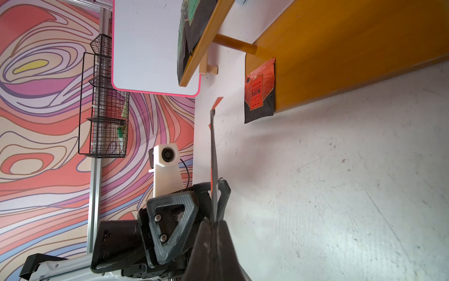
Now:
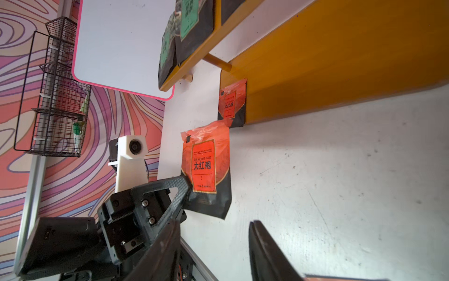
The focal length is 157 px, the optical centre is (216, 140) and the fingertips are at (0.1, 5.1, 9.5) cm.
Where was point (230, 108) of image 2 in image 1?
[257, 95]
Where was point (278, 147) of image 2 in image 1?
[319, 136]
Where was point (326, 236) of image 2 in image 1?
[399, 257]
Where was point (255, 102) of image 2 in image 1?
[287, 83]
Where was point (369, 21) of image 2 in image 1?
out of view
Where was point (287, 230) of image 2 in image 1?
[337, 242]
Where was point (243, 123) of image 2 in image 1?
[273, 111]
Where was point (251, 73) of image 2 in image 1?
[279, 51]
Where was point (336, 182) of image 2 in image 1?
[415, 181]
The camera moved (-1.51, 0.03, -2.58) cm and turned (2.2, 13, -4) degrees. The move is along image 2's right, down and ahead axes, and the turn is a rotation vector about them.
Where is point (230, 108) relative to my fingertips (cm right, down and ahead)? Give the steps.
In image 1: (257, 95)
Lens distortion: small
Without the rotation = (257, 95) rotated by (-2.2, -13, 4) degrees = (223, 104)
Parallax in x = 223 - 230 = -7 px, too small to triangulate
Estimated depth ~ 31.4 cm
Right of the camera ~ 2.7 cm
Down from the camera ~ -6.0 cm
From the fingertips = (right, down, depth) - fingertips = (2.7, -6.0, 31.4) - (0.1, 5.1, 9.5) = (2.6, -11.1, 21.9) cm
Between the fingers? no
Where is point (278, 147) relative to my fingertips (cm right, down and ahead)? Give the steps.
In image 1: (319, 136)
Lens distortion: small
Without the rotation = (319, 136) rotated by (-2.2, -13, 4) degrees = (274, 147)
Parallax in x = 274 - 278 = -4 px, too small to triangulate
Estimated depth ~ 23.5 cm
Right of the camera = (x - centre x) * depth / focal length = (278 - 216) * 23.5 / 157 = 9.3 cm
Down from the camera = (y - centre y) * depth / focal length = (147 - 140) * 23.5 / 157 = 1.0 cm
From the fingertips = (right, down, depth) - fingertips = (9.3, 1.0, 23.5) - (0.1, 5.1, 9.5) = (9.2, -4.1, 14.0) cm
Between the fingers? no
